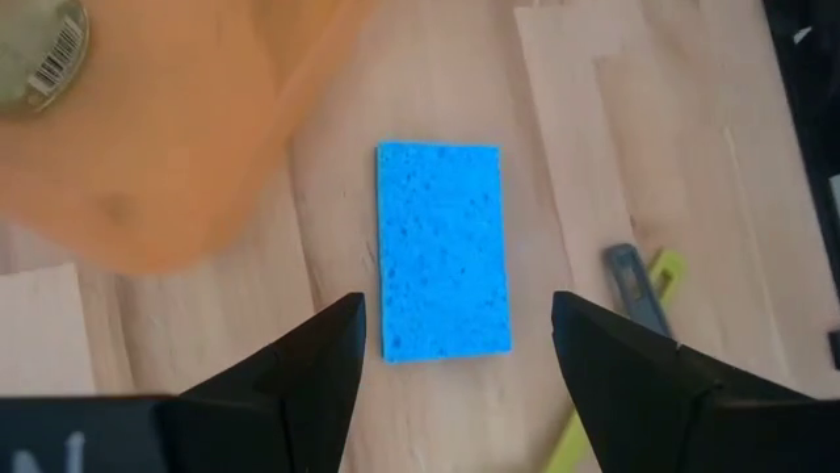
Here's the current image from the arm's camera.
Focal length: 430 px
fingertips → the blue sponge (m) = 0.10
